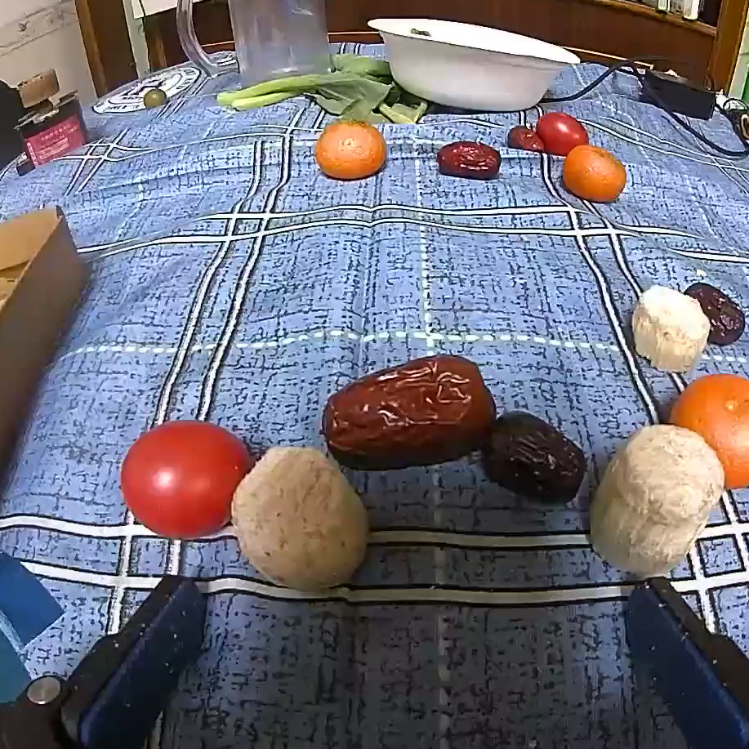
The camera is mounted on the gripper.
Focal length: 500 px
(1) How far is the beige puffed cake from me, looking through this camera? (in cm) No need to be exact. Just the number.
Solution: 10
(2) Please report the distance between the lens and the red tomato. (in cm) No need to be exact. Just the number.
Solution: 10
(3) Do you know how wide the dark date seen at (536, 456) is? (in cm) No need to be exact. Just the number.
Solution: 3
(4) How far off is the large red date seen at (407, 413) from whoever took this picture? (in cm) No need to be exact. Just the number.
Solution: 12
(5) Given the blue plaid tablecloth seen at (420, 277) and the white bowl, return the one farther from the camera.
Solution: white bowl
